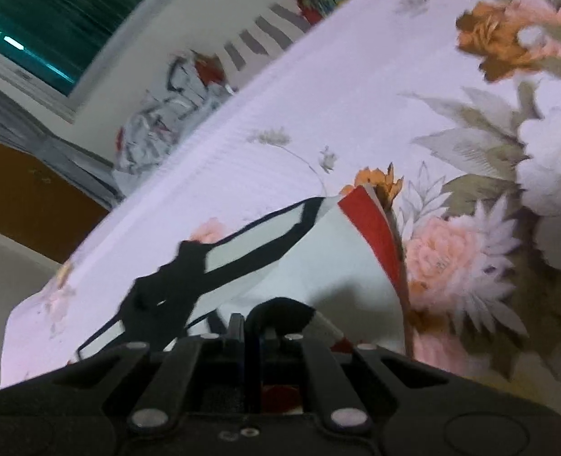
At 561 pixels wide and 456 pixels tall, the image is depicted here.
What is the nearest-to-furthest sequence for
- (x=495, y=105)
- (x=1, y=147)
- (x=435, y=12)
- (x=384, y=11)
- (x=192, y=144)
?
(x=495, y=105)
(x=435, y=12)
(x=384, y=11)
(x=192, y=144)
(x=1, y=147)

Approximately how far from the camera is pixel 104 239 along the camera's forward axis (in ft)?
1.763

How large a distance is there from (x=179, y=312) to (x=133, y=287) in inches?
4.44

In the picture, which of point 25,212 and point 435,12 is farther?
point 25,212

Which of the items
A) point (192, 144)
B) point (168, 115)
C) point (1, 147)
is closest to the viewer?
point (192, 144)

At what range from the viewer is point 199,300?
300mm

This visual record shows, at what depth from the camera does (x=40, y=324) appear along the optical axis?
594 mm

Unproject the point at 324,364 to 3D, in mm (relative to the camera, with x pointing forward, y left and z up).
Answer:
(80, -11, -34)

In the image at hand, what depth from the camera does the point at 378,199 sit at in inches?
9.18

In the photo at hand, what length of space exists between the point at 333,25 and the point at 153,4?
151.9cm

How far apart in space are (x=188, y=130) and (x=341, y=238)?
1065mm

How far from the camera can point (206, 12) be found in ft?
4.753

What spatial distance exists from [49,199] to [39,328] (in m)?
1.761

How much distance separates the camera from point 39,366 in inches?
20.13

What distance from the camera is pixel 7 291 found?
77.20 inches

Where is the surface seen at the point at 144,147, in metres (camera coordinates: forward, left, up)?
(1.226, 0.525, 0.322)

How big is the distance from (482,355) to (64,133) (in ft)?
7.169

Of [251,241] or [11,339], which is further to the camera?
[11,339]

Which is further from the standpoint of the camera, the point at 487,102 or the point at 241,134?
the point at 241,134

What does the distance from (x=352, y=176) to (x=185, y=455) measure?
237 mm

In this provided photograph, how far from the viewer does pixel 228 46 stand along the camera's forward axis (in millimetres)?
1521

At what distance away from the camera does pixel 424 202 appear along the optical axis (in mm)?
208

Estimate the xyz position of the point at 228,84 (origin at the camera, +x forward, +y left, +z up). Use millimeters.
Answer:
(1213, 192, 554)
